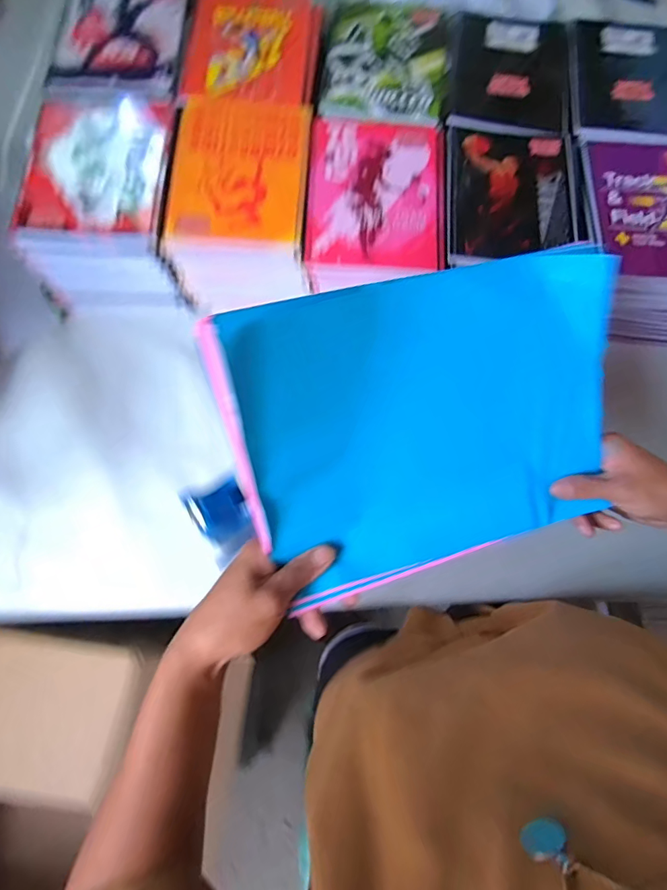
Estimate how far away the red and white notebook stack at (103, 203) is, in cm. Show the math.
Endpoints: (101, 100), (101, 307)
Actual size: about 25.3 cm
Size in pixels = 307 - 100 = 207 px
Focal length: about 460 px
Distance from the camera = focal length * actual size / size in pixels = 460 * 25.3 / 207 = 56.2 cm
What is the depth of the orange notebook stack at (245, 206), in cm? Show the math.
Endpoints: (235, 100), (235, 309)
Actual size: about 25.7 cm
Size in pixels = 309 - 100 = 209 px
Distance from the camera = focal length * actual size / size in pixels = 460 * 25.7 / 209 = 56.6 cm
